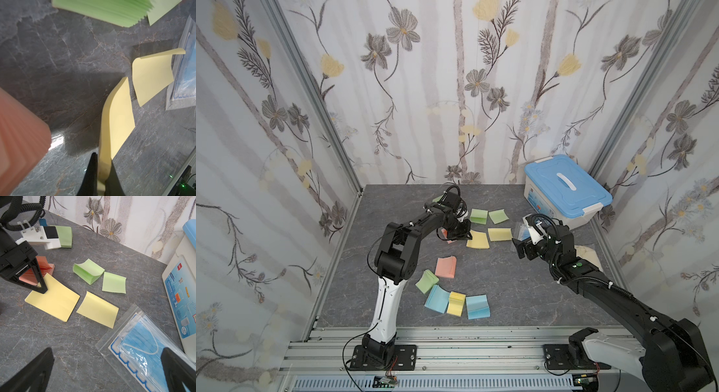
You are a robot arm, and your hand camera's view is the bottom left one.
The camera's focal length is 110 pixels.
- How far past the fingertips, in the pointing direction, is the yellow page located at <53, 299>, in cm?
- 19.0cm.
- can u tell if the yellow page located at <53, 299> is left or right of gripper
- Left.
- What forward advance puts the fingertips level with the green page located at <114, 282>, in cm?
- 29.0cm.
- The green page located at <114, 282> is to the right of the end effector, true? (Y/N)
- Y.
